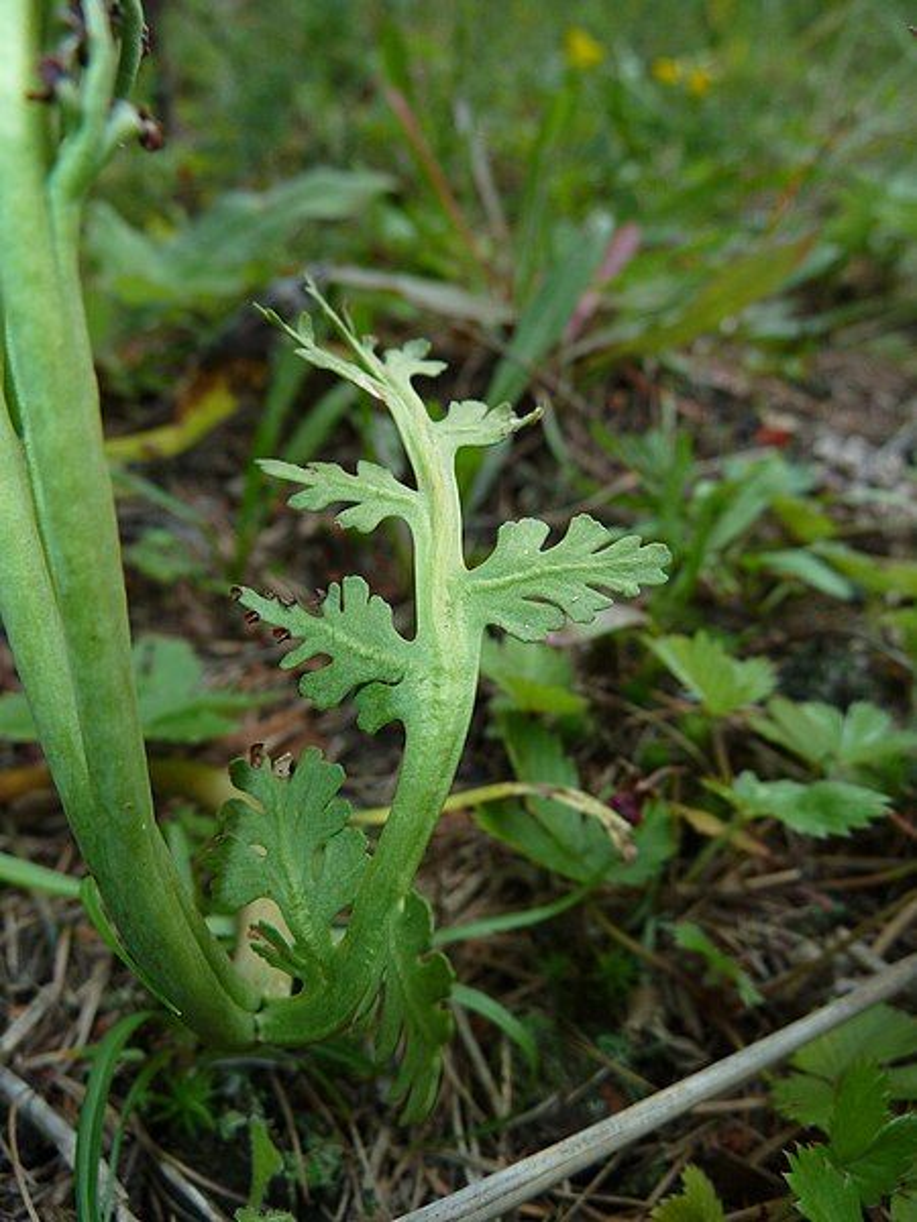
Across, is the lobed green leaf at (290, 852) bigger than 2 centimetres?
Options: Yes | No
No
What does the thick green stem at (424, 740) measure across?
0.4 centimetres.
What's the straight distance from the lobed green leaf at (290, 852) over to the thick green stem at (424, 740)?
1.2 centimetres.
